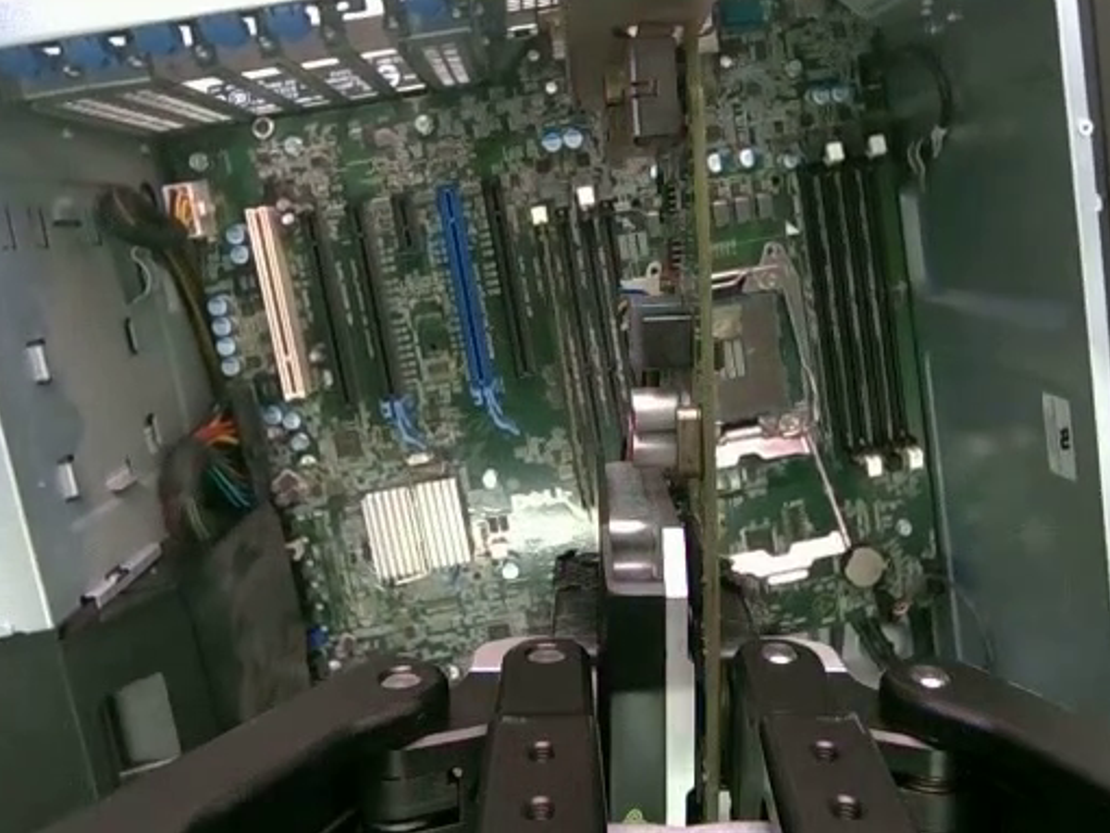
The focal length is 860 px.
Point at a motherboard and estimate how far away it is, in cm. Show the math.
Position in the image: (429, 262)
Edges: (264, 437), (904, 277)
Apparent span = √((904 - 264)² + (437 - 277)²) = 660 px
True span ≈ 30.6 cm
Depth = focal length · true span / apparent span = 860 · 30.6 / 660 = 39.9 cm
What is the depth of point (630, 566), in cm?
11.8
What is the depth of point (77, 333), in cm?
29.1
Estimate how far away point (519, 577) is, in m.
0.41
